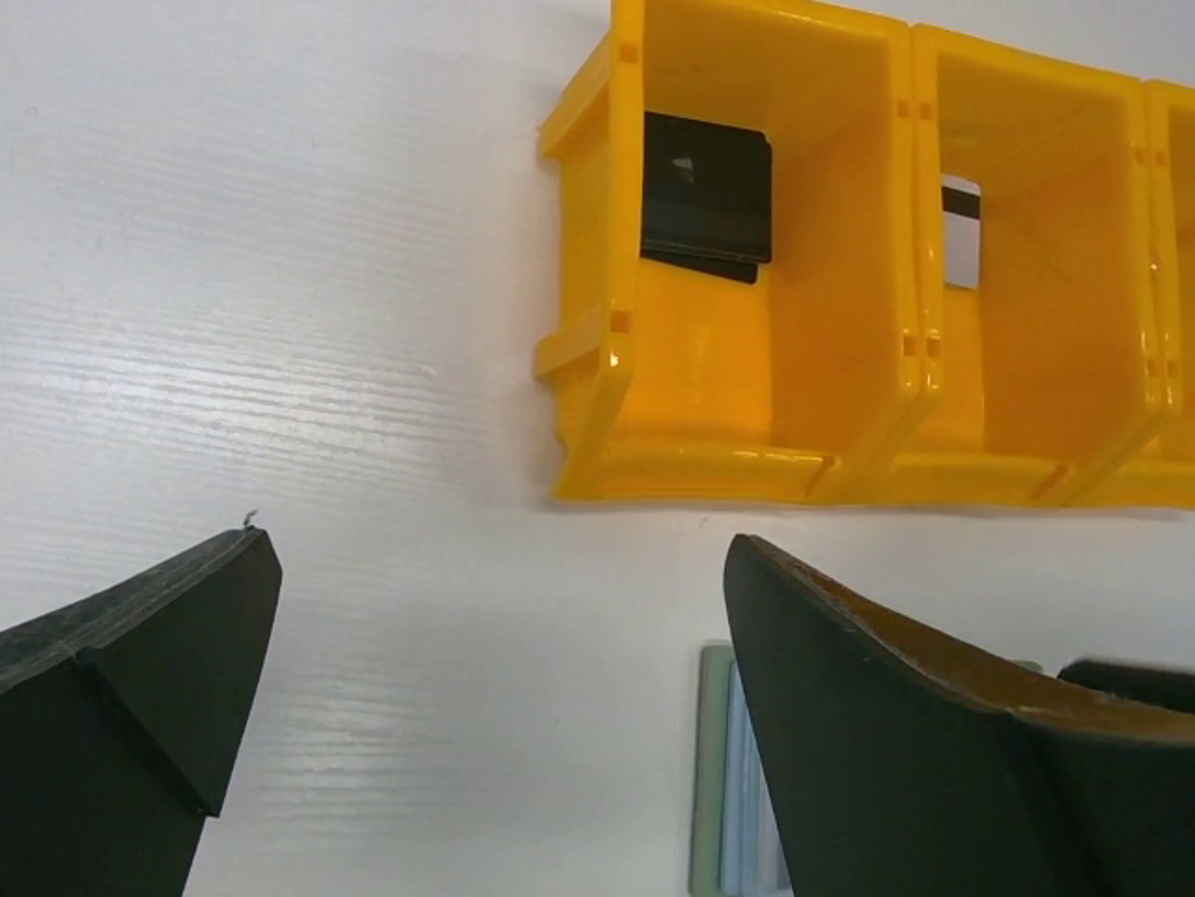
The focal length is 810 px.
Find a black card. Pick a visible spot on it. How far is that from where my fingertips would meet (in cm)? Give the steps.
Where the fingertips would meet: pixel (497, 548), depth ≈ 14.9 cm
Black card: pixel (706, 189), depth ≈ 34.3 cm
Forward = object depth - fingertip depth = 34.3 - 14.9 = 19.4 cm
Right of the fingertips ≈ 8.3 cm
Down from the fingertips ≈ -13.0 cm
Total distance = √(forward² + right² + down²) = √(19.4² + 8.3² + (-13.0)²) = 24.8 cm
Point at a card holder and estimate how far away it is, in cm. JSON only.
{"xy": [719, 767], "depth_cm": 33.4}
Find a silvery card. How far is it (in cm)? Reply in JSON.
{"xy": [962, 234], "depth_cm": 39.4}
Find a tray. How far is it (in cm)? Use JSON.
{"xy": [691, 412], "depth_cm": 34.1}
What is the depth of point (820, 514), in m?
0.361
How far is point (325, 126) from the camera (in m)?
0.306
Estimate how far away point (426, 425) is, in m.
0.310
